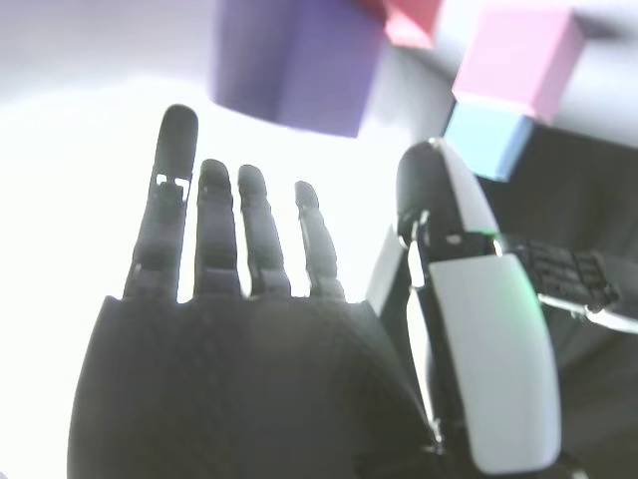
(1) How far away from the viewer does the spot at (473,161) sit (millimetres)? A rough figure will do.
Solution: 290
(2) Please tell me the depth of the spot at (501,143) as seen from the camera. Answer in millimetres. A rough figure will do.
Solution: 273
